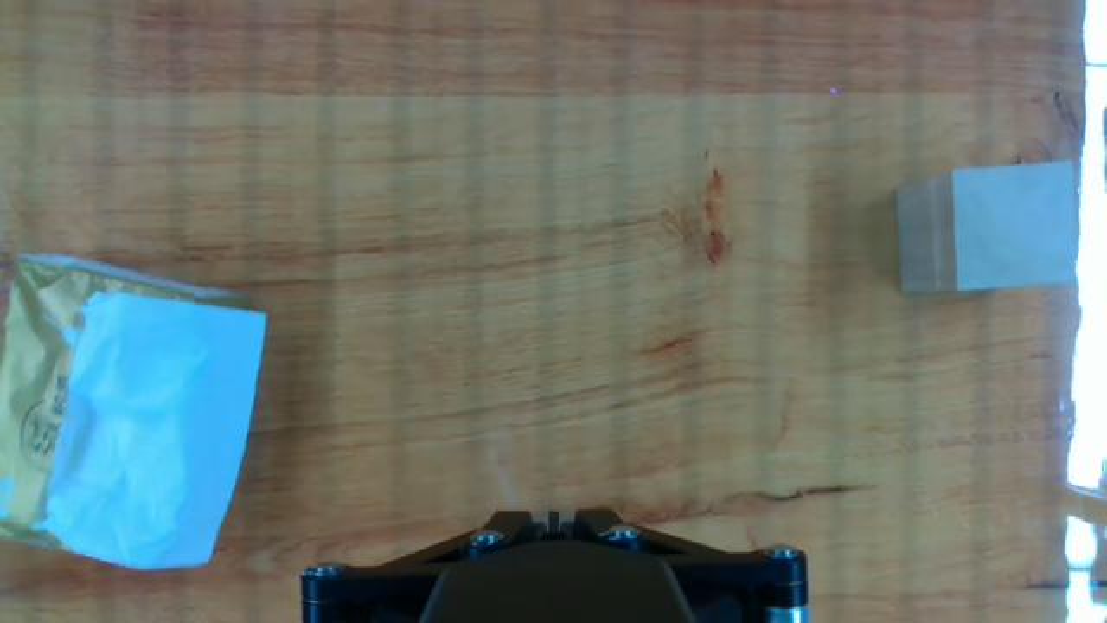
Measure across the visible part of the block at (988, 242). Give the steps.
Actual size ≈ 5.7 cm
Opposite edges: (984, 169), (992, 288)
Apparent size = √((992 − 984)² + (288 − 169)²) = 119 px
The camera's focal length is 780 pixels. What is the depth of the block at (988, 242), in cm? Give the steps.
Distance = focal length × actual size ÷ apparent size = 780 × 5.7 ÷ 119 = 37.4 cm
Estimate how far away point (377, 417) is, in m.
0.432
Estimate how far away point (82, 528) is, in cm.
36.2
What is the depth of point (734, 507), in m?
0.435
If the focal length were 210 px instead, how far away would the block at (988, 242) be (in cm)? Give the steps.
Distance = focal length × actual size ÷ apparent size = 210 × 5.7 ÷ 119 = 10.1 cm
